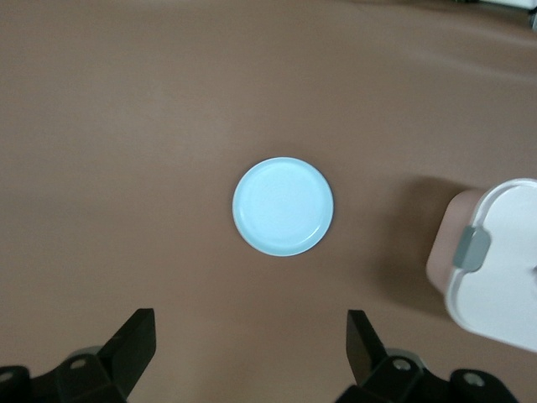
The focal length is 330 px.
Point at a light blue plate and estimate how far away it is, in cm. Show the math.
Location: (283, 206)
Opposite edges: (232, 206), (333, 206)
Size in pixels = 333 − 232 = 101 px
True size ≈ 18.8 cm
Depth = focal length × true size ÷ size in pixels = 330 × 18.8 ÷ 101 = 61.4 cm
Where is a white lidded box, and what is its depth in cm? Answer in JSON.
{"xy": [503, 277], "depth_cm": 47.0}
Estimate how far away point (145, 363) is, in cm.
13.9
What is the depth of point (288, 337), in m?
0.65
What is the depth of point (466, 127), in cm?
59.7
